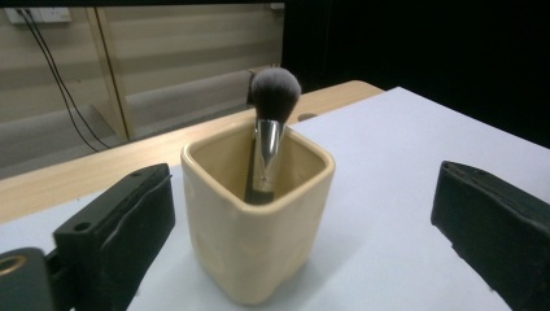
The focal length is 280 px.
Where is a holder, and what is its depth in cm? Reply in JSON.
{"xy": [256, 214], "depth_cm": 14.4}
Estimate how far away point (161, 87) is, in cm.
140.6
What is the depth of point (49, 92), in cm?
108.0
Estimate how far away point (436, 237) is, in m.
0.282
